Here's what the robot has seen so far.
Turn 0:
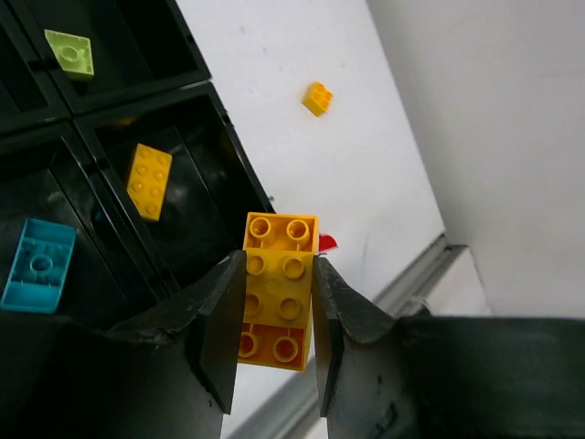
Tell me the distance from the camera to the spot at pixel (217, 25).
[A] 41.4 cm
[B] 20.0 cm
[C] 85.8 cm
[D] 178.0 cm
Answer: A
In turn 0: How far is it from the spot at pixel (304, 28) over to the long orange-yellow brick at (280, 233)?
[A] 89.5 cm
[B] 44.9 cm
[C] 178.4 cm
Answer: B
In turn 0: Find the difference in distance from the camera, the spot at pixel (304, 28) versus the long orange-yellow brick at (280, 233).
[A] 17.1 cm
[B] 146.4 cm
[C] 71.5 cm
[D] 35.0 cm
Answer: D
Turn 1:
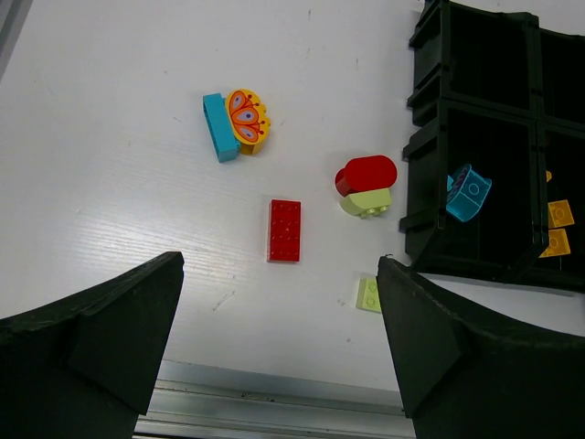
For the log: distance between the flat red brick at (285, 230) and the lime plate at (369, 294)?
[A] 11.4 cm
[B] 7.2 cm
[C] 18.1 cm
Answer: A
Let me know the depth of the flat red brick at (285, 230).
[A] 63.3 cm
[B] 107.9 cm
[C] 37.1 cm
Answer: C
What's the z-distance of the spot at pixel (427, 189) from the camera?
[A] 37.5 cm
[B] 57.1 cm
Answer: A
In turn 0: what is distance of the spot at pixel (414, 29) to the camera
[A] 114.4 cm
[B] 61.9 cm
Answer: B
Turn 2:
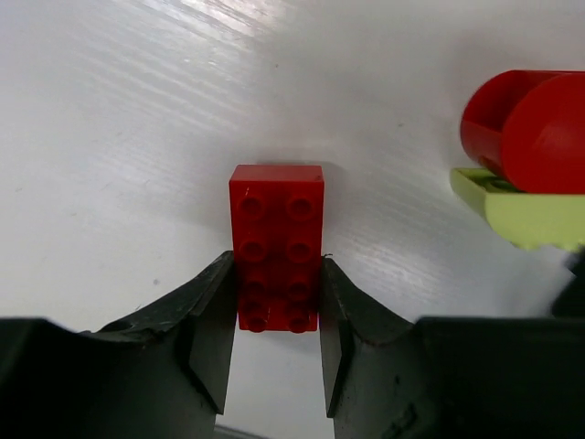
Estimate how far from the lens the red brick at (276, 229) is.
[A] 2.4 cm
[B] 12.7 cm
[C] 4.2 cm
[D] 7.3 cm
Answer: B
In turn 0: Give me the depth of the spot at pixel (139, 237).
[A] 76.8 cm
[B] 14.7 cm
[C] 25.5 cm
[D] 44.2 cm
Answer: C
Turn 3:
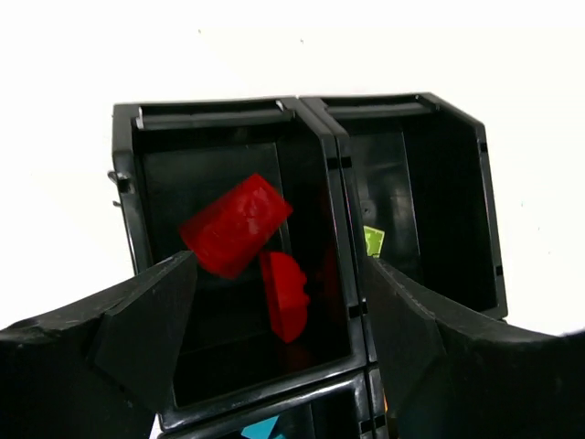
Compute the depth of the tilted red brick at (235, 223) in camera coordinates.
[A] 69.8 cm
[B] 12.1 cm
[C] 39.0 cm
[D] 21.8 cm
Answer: D
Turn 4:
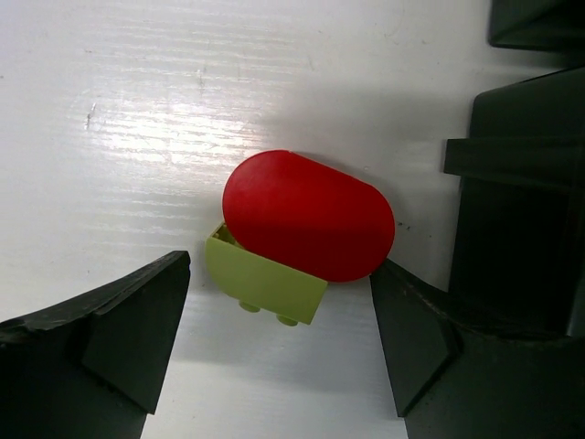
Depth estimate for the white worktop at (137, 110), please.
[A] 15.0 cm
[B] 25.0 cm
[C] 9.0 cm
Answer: A
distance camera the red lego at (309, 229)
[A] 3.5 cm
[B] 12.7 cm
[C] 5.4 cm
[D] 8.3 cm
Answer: B
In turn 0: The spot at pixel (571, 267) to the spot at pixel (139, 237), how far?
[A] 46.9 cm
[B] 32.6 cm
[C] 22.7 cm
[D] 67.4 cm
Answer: D
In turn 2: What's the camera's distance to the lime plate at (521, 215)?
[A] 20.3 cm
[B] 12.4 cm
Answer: B
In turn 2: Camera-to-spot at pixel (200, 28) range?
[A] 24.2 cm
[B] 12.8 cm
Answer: B
